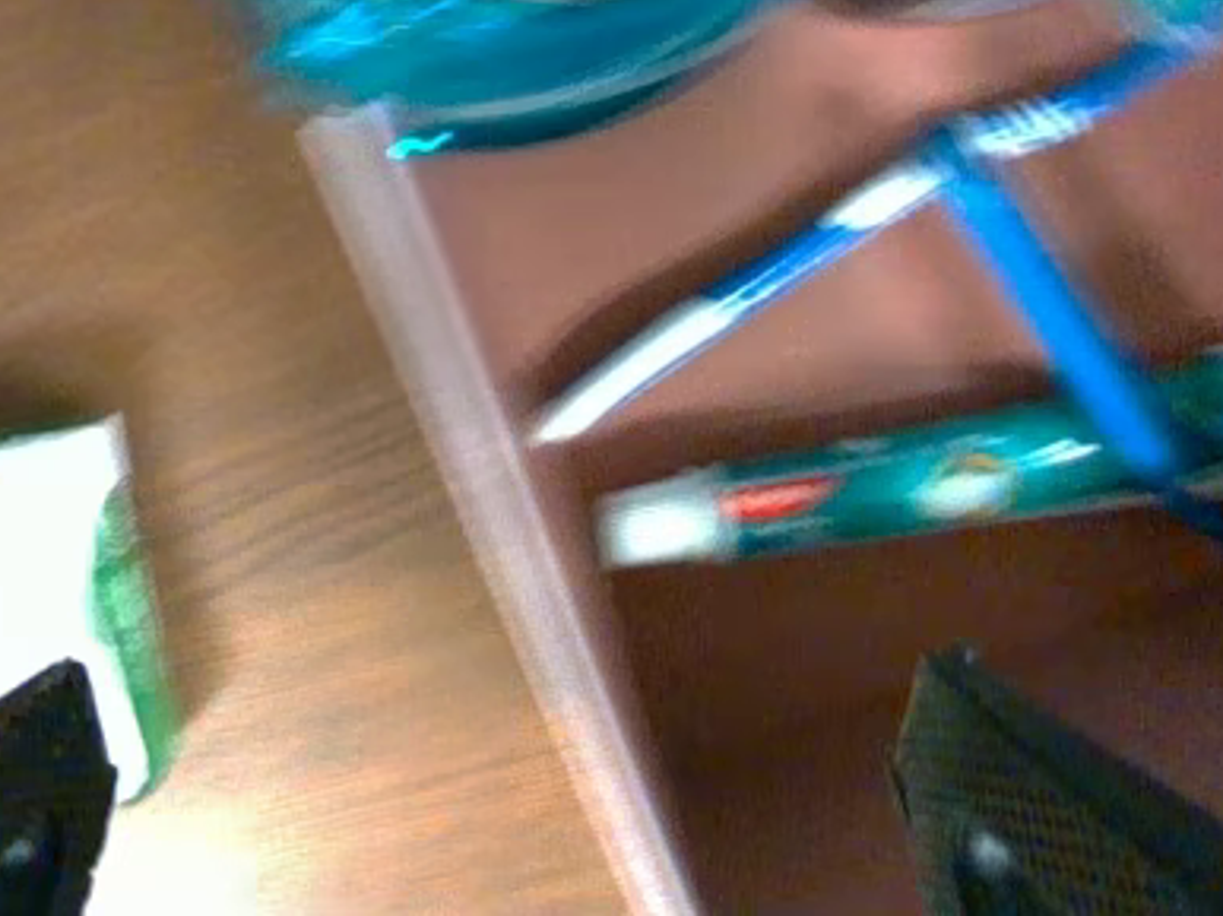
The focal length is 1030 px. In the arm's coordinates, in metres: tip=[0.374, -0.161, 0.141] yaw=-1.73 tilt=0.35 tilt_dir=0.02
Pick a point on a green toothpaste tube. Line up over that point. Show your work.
Green toothpaste tube: at (1012, 461)
Spot straight below the gripper: (534, 520)
Offset right in the picture ≈ 0.101 m
Offset up in the picture ≈ -0.003 m
Picture right, in the arm's axes = (cos(yaw), sin(yaw)) = (cos(-1.73), sin(-1.73)) = (-0.159, -0.987)
Picture up, in the arm's axes = (-sin(yaw), cos(yaw)) = (0.987, -0.159)
Move = offset right × picture right + offset up × picture up = 0.101 × (-0.159, -0.987) + (-0.003) × (0.987, -0.159) = (-0.019, -0.099) m
Target = tip + move = (0.374, -0.161) + (-0.019, -0.099) = (0.355, -0.260) m
Distance to move = √((-0.019)² + (-0.099)²) = 0.101 m
Lined up before the move (within 0.02 m)? 0.101 ≥ 0.02, so no
